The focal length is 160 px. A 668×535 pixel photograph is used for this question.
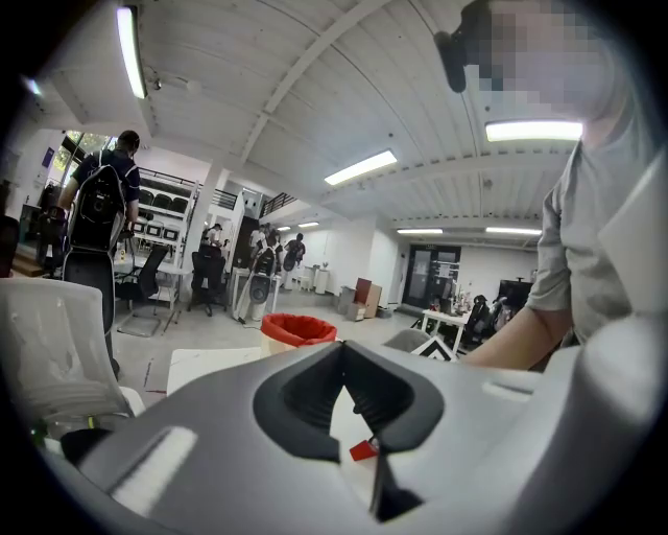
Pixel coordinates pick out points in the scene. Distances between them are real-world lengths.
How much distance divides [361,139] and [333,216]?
9.410 ft

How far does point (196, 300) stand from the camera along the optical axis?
2167mm

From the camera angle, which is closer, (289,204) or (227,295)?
(227,295)

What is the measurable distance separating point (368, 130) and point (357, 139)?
240mm

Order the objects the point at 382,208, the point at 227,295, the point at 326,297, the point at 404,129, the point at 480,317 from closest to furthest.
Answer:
the point at 404,129, the point at 480,317, the point at 227,295, the point at 382,208, the point at 326,297

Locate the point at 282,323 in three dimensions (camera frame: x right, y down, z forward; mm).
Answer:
(-161, 171, 423)

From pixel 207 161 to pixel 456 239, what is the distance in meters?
6.56

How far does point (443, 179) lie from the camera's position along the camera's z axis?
6.957ft

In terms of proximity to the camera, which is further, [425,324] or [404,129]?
[425,324]

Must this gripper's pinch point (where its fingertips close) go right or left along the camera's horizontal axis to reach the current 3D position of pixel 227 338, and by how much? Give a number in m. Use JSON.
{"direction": "left", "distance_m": 1.456}

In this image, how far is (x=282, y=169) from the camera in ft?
9.30

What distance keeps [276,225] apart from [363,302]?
13.389 feet

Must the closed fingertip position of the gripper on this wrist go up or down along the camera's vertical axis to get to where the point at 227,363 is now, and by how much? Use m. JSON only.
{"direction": "down", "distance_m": 0.252}

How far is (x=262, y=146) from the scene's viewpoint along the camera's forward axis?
2.15 m

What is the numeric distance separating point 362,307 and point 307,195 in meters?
2.98

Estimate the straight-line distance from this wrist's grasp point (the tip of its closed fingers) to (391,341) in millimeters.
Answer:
1045

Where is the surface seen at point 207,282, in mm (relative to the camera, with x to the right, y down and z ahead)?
(-2017, 283, 2001)

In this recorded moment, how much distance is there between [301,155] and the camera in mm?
2333

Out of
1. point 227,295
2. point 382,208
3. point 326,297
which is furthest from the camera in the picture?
point 326,297

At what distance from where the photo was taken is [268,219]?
5255 mm

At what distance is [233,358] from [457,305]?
3607mm

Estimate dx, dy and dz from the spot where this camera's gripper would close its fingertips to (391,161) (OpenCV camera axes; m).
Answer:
(0.628, -1.268, 1.492)

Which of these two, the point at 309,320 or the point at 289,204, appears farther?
the point at 289,204

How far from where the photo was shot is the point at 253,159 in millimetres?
2526

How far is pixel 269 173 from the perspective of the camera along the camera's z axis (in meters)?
2.91

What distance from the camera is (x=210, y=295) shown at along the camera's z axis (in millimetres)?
2049

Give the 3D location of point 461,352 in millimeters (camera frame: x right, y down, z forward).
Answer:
(2316, 1655, 2248)
